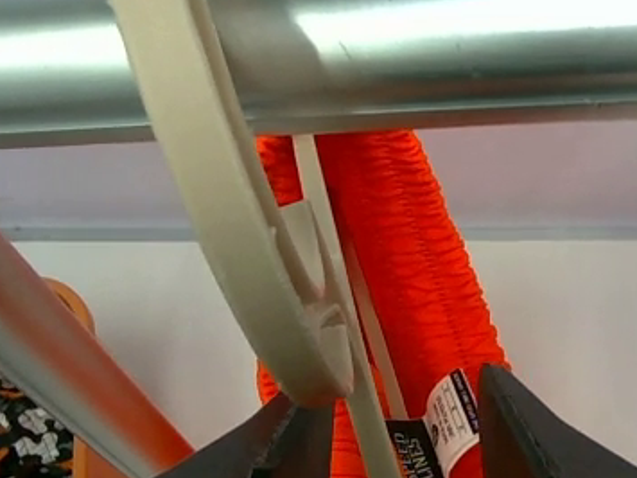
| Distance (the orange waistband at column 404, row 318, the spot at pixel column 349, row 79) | 13.8 centimeters |
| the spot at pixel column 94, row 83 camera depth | 8.9 centimeters |
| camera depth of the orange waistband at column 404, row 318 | 20.9 centimeters |
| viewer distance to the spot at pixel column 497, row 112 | 7.9 centimeters |
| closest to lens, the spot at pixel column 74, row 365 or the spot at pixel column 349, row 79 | the spot at pixel column 349, row 79 |
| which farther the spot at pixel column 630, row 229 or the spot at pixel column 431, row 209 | the spot at pixel column 630, row 229 |
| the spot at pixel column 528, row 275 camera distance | 66.4 centimeters |
